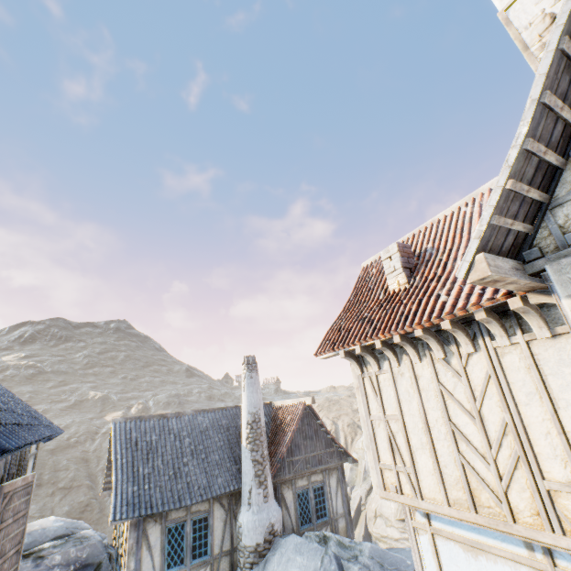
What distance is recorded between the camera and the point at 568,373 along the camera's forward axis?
12.2 ft

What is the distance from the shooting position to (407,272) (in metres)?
6.81

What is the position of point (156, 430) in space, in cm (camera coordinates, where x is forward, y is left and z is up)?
(1253, 554, -621)

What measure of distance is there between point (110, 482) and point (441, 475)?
46.2 ft

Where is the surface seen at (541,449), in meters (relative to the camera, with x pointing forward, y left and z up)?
(3.89, -3.35, -2.15)

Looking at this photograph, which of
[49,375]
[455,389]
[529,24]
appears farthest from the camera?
[49,375]

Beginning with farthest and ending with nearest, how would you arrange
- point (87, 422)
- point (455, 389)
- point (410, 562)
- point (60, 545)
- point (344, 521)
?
point (87, 422)
point (344, 521)
point (60, 545)
point (410, 562)
point (455, 389)

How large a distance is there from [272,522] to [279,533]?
1.69 ft

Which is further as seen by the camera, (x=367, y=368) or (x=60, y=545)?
(x=60, y=545)

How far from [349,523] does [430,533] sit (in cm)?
979

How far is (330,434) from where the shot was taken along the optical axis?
1400 centimetres

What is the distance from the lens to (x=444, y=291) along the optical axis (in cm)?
518

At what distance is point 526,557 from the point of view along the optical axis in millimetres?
4370

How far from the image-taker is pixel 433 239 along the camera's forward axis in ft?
23.3

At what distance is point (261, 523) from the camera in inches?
417

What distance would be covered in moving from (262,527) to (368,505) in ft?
93.5

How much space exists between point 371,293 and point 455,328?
10.7 ft

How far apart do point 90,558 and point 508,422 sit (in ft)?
45.9

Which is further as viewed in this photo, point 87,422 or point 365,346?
point 87,422

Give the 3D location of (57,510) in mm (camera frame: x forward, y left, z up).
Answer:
(29565, 23131, -22760)

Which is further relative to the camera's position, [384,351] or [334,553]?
[334,553]

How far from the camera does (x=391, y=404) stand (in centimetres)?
601

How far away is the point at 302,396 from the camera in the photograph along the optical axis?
76.5 meters
